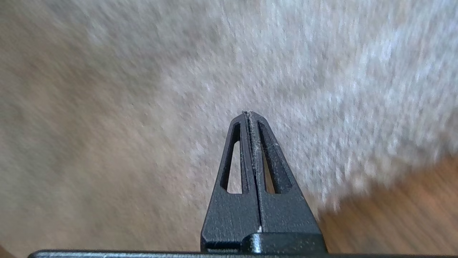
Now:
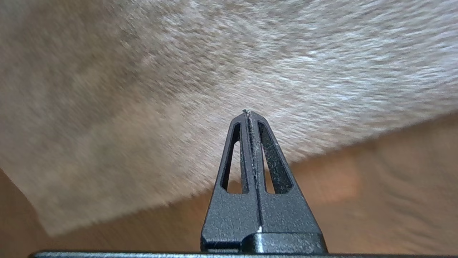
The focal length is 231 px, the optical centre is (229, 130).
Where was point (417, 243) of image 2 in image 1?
out of view
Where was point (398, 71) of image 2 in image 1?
out of view
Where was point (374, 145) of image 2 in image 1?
out of view
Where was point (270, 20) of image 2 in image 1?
out of view
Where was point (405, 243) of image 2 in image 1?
out of view
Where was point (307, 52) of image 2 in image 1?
out of view
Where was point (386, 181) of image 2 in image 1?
out of view
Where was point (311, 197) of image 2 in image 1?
out of view
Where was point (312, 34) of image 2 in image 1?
out of view
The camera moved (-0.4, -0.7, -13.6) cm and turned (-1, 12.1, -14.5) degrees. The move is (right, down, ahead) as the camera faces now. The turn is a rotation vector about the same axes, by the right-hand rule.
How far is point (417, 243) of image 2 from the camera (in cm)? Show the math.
Match in image 1: out of view, so can't triangulate
Estimated depth ~ 24.3 cm
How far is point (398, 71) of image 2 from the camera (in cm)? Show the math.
Match in image 1: out of view, so can't triangulate
Estimated depth ~ 20.1 cm
